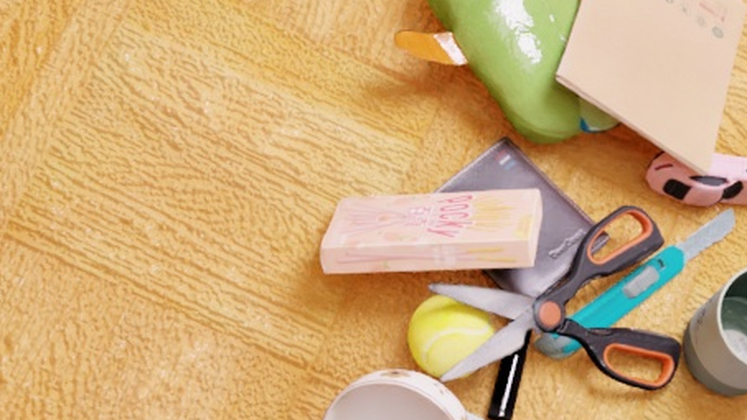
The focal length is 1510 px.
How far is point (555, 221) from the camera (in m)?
1.183
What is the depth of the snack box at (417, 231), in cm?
113.6
